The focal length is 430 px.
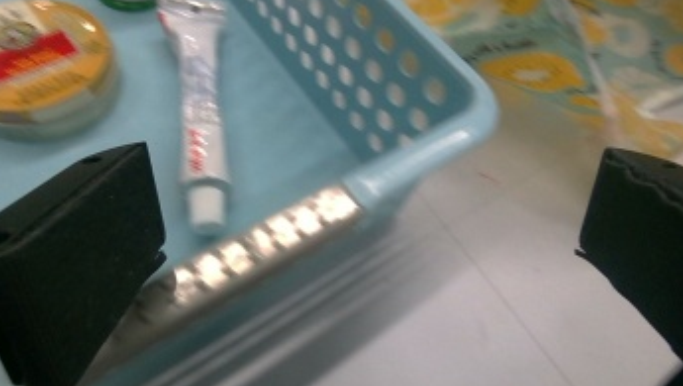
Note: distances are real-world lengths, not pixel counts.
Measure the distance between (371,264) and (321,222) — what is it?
0.299ft

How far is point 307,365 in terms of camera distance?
6.68 inches

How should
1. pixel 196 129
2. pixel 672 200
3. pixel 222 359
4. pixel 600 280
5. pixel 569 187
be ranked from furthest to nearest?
pixel 569 187, pixel 600 280, pixel 196 129, pixel 222 359, pixel 672 200

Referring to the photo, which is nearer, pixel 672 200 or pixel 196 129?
pixel 672 200

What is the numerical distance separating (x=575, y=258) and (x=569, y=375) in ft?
0.19

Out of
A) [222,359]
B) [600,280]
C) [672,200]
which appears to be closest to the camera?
[672,200]

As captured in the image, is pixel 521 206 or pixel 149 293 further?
pixel 521 206

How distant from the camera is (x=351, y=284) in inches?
7.45

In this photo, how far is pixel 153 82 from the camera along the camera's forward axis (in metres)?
0.23

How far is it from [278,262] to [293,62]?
15.4 centimetres

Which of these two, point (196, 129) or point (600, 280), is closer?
point (196, 129)

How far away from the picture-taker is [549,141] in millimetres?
250

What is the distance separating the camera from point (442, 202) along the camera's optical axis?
21.8 centimetres

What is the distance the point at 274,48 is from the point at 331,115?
57 mm

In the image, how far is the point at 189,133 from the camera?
187 mm

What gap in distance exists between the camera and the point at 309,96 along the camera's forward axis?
0.23 meters

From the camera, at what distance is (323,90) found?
218mm

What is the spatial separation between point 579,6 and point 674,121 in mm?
113

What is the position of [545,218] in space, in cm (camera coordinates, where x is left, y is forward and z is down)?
(-10.6, 22.3, 1.3)

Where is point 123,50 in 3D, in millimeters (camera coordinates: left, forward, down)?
(118, 233, -77)

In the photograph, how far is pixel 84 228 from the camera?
0.06m

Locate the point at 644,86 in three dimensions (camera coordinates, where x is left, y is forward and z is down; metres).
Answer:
(-0.203, 0.287, -0.072)

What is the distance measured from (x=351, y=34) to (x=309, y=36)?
0.109 ft
